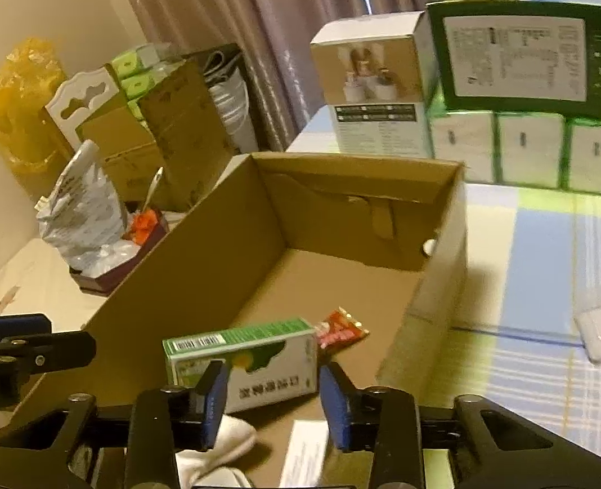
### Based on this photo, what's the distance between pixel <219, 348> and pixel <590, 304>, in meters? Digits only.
0.331

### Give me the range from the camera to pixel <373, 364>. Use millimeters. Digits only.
349

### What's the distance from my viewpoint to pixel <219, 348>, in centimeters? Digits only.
29.1

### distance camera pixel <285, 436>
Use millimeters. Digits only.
317

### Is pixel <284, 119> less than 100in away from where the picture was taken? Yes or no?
yes

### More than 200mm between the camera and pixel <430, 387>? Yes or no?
yes

